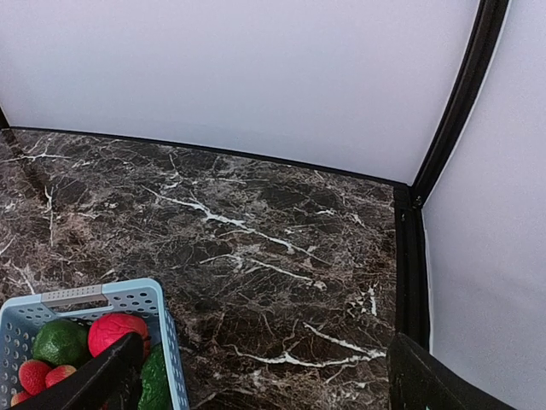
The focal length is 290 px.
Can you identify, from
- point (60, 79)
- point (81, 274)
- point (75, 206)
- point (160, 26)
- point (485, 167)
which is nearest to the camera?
point (485, 167)

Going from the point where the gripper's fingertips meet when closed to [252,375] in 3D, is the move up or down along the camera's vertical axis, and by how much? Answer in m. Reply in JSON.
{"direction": "down", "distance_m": 0.132}

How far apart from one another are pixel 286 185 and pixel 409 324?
0.28 m

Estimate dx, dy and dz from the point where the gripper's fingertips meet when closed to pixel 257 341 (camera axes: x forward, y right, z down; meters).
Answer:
(0.214, -0.009, 0.102)

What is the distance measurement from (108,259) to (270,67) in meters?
0.38

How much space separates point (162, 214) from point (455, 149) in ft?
1.56

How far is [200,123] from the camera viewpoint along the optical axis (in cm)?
53.2

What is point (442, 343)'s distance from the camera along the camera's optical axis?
0.29m

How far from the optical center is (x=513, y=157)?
24.3cm

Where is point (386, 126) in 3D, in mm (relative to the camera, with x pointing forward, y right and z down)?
(443, 199, -130)

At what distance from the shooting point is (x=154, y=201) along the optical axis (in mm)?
448

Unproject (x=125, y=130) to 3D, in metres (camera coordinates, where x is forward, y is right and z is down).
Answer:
(0.587, -0.310, -0.168)

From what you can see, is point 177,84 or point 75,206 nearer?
point 75,206

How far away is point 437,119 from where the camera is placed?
0.40m

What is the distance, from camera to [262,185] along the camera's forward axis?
474mm

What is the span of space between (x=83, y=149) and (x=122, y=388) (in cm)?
61.5

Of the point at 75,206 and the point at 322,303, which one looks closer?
the point at 322,303

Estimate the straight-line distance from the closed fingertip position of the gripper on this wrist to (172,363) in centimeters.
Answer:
17.6

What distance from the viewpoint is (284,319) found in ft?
1.07

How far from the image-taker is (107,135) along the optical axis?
1.925 ft

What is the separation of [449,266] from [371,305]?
0.419 ft

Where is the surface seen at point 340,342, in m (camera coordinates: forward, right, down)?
(0.307, 0.088, 0.158)

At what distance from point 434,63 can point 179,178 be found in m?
0.45

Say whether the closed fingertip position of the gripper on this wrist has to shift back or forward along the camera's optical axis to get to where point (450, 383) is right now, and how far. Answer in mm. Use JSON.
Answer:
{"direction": "back", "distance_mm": 37}

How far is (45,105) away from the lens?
587 mm

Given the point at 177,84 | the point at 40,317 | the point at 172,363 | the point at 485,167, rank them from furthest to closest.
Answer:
the point at 177,84
the point at 485,167
the point at 40,317
the point at 172,363

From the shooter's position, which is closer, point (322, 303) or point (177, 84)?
point (322, 303)
